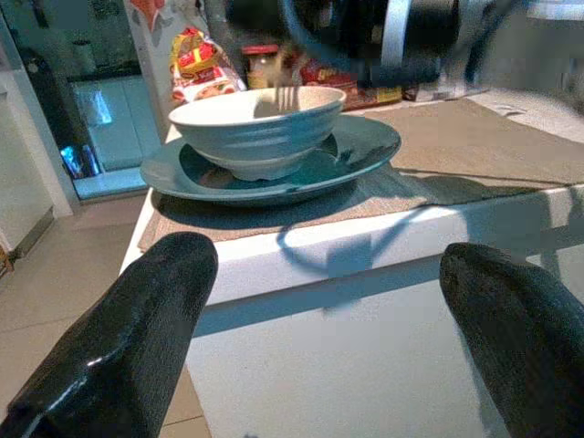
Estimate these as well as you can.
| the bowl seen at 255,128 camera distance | 280 millimetres. |
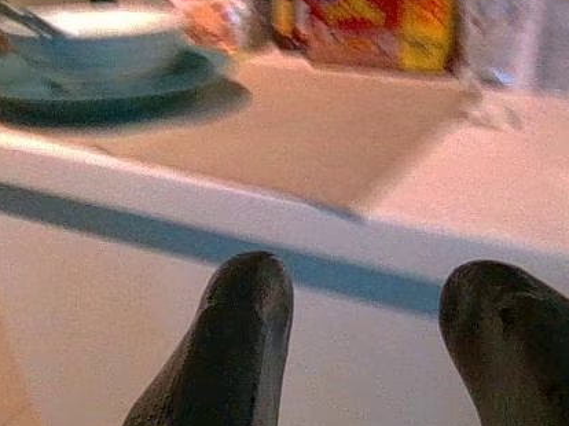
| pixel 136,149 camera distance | 423 millimetres. |
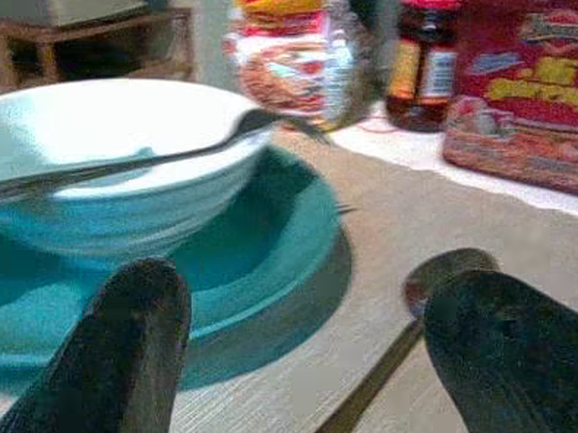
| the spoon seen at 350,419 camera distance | 219 millimetres. |
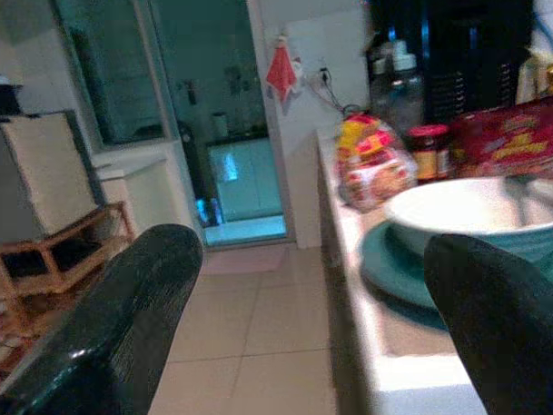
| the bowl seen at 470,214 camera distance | 400 millimetres. |
